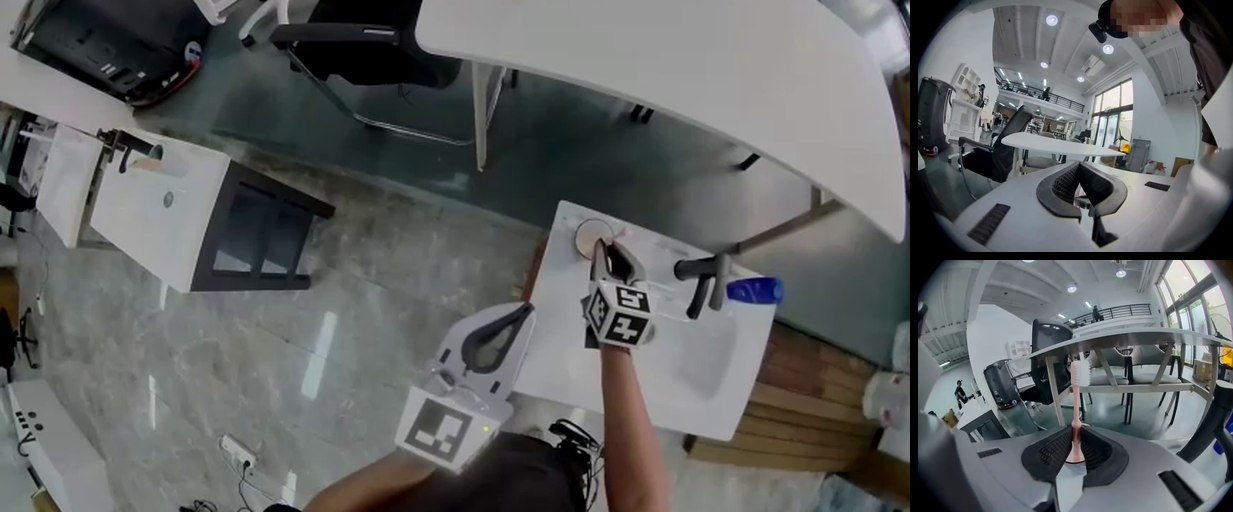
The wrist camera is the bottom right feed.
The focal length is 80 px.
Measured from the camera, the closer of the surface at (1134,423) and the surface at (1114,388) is the surface at (1114,388).
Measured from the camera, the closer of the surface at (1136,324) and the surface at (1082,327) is the surface at (1136,324).
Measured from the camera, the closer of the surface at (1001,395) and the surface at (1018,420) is the surface at (1018,420).
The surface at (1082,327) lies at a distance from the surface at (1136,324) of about 3314mm.
